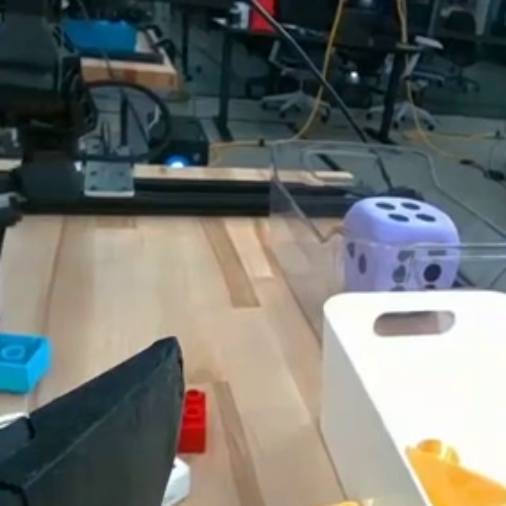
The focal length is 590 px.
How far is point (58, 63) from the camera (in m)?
0.528
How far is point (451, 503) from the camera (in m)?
0.274
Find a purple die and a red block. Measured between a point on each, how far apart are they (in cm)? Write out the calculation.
Purple die: at (401, 233), depth ≈ 46.1 cm
Red block: at (199, 417), depth ≈ 32.6 cm
Offset in the image plane ≈ 17.3 cm
Depth offset = 46.1 - 32.6 = 13.5 cm
Straight-line distance = √(offset in the image plane² + depth offset²) = √(17.3² + 13.5²) = 21.9 cm
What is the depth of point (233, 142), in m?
3.682
